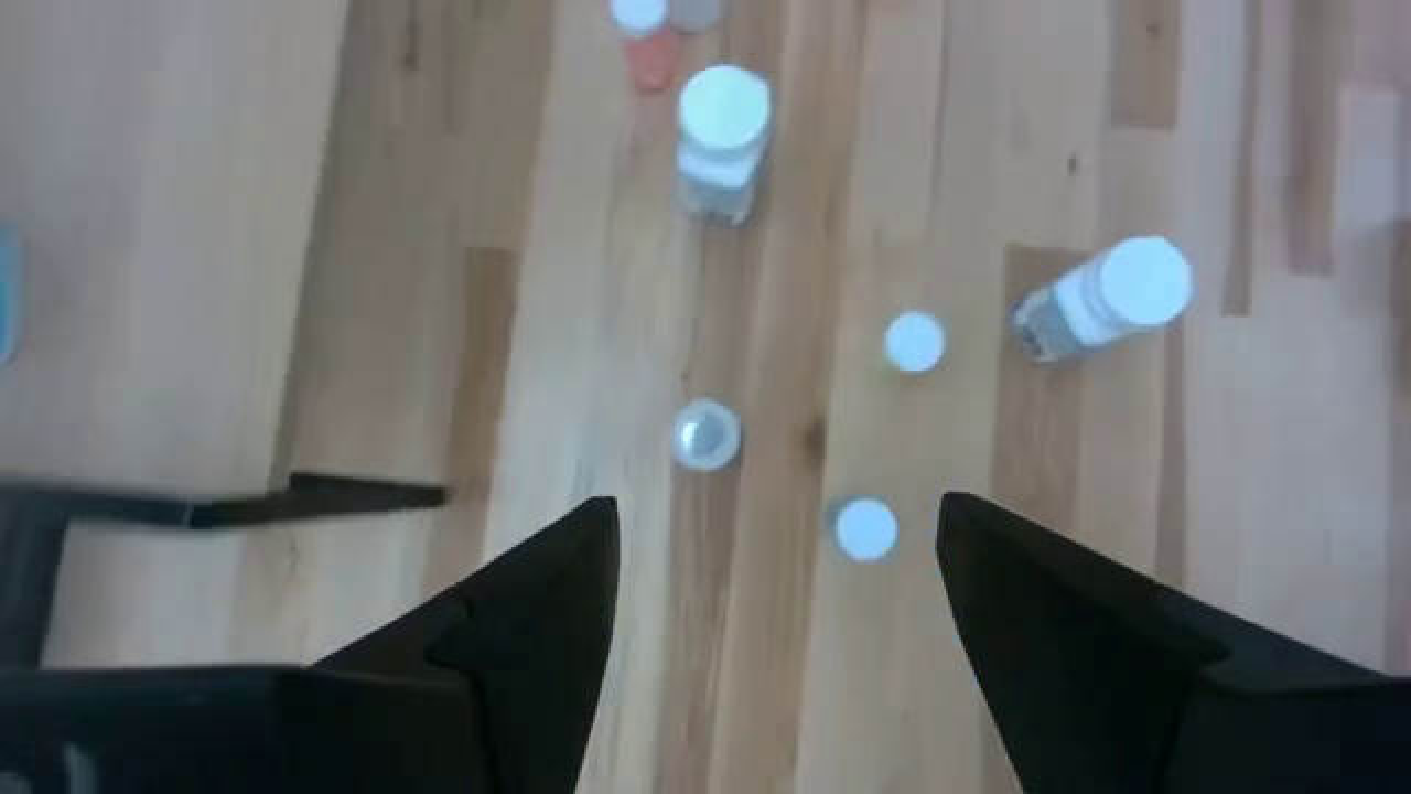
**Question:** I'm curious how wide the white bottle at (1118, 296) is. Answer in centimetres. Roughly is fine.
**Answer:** 4

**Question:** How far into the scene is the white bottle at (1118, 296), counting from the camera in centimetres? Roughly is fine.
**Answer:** 30

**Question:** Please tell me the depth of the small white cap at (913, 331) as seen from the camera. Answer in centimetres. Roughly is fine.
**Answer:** 32

